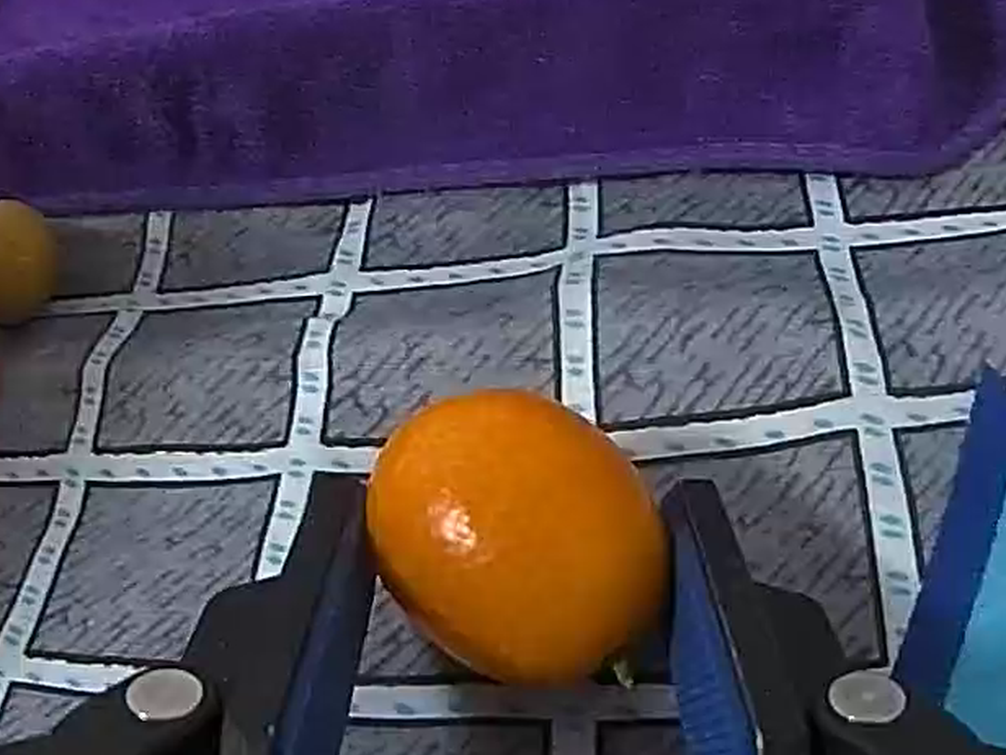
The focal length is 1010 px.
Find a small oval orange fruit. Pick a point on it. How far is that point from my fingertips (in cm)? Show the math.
Where the fingertips would meet: at (524, 530), depth ≈ 12.9 cm
Small oval orange fruit: at (518, 538), depth ≈ 10.1 cm
Ahead = object depth - fingertip depth = 10.1 - 12.9 = -2.8 cm
Right of the fingertips ≈ -0.1 cm
Down from the fingertips ≈ -0.7 cm
Distance = sqrt(ahead^2 + right^2 + down^2) = sqrt((-2.8)^2 + (-0.1)^2 + (-0.7)^2) = 2.9 cm
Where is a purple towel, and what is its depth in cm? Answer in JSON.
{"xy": [165, 80], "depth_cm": 17.7}
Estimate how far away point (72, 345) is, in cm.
17.5
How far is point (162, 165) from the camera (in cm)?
18.8
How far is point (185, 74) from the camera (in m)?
0.176
